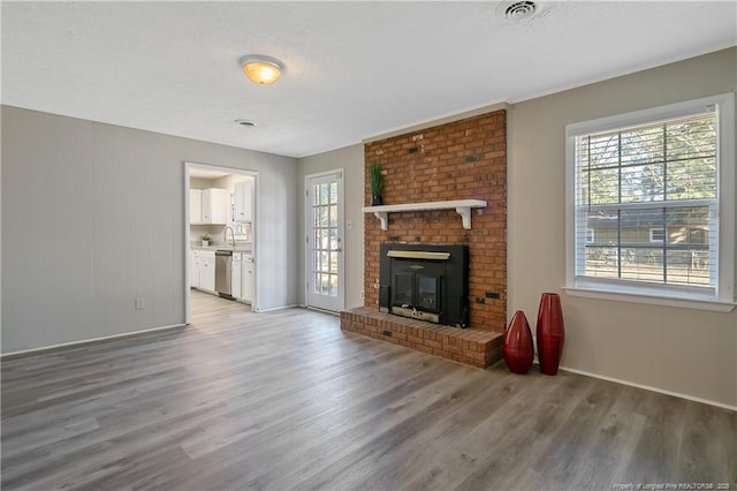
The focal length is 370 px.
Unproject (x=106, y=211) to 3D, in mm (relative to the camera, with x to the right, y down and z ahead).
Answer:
(-2973, -385, 4246)

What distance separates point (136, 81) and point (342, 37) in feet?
6.13

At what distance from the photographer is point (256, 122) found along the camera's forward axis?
4242 millimetres

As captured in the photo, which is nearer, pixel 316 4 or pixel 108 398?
pixel 316 4

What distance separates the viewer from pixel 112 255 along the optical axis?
4293 mm

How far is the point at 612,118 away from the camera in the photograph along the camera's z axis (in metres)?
3.03

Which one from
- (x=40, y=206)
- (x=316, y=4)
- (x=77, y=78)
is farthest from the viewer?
(x=40, y=206)

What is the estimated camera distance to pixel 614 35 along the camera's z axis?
2.42 meters

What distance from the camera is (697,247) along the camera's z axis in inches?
106

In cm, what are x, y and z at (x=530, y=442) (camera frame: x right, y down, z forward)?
(93, 113, 215)

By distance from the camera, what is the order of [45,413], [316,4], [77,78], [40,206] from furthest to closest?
1. [40,206]
2. [77,78]
3. [45,413]
4. [316,4]

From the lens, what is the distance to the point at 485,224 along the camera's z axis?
3.79 meters

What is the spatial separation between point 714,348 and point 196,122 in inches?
201

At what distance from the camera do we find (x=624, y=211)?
302 centimetres

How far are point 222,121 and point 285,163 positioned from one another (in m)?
1.87

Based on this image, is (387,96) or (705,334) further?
(387,96)

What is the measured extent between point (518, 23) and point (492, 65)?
1.86 ft

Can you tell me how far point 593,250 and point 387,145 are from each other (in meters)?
2.65

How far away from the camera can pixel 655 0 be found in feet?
6.82

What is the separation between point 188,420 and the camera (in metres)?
2.39

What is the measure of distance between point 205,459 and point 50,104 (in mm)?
3693

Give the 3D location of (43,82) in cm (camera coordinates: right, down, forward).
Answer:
(-269, -135, 309)
